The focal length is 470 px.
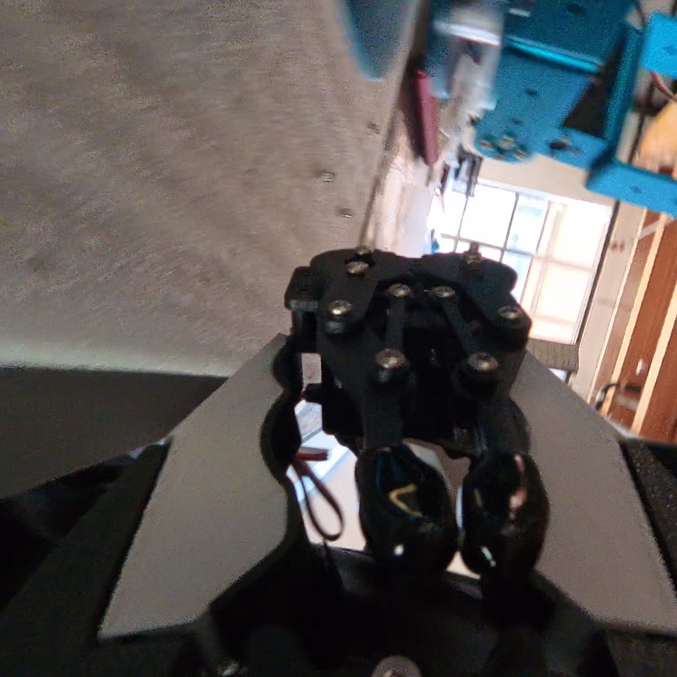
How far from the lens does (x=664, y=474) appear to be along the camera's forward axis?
75 millimetres

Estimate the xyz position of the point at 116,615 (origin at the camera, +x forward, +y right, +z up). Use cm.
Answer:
(6.4, -2.8, -3.7)

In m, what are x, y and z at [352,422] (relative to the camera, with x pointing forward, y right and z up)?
(0.110, 0.004, -0.020)

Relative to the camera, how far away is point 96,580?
0.069 m

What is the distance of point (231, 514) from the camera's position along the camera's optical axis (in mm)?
77

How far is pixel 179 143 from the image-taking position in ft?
0.426

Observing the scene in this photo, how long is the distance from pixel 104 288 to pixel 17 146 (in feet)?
0.107

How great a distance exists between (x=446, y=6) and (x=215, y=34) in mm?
70

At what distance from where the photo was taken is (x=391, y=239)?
1.444ft

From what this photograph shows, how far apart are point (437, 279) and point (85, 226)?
0.253ft

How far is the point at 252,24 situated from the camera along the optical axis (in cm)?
14.9

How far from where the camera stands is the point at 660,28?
16.8 centimetres

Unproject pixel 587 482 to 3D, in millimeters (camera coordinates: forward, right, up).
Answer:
(75, 44, -25)

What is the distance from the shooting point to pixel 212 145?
14.3 centimetres

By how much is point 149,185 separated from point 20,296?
4.1cm

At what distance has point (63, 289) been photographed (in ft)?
0.346
